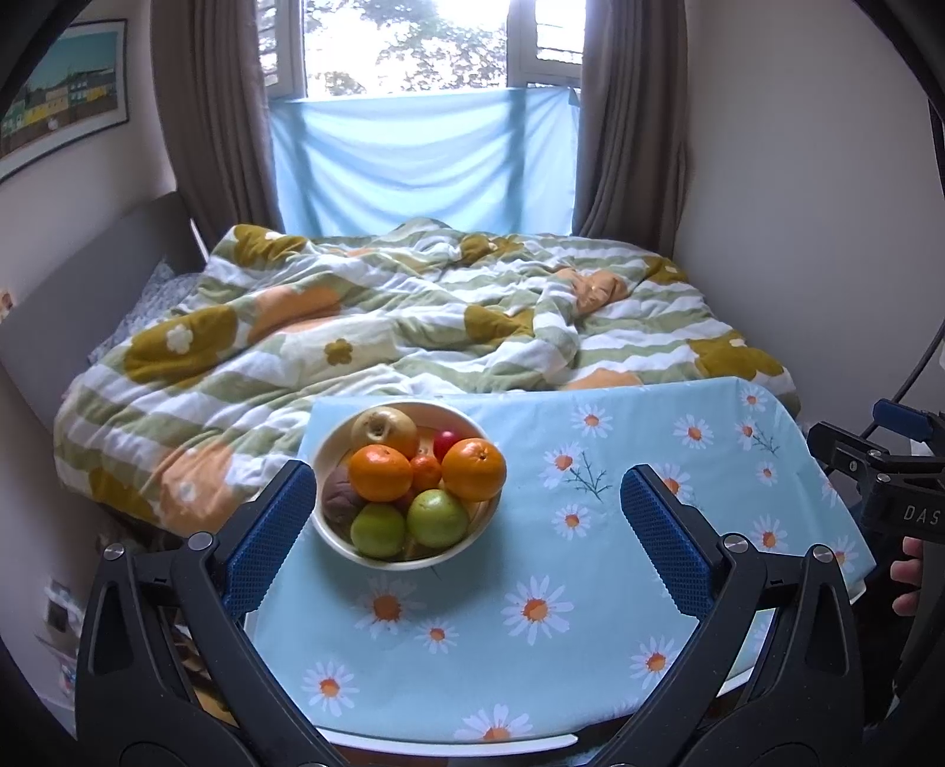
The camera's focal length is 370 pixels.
Query: From where this photo was taken, how far away is the flowered green-striped duvet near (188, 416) in millimetres?
Result: Roughly 618 mm from the viewpoint.
Query: Could you tell me the width of the orange near (473, 464) in millimetres?
Result: Looks like 57 mm.
Query: Which of the small red fruit near (441, 438) and the orange near (473, 464) is the camera farther from?
Result: My answer is the small red fruit.
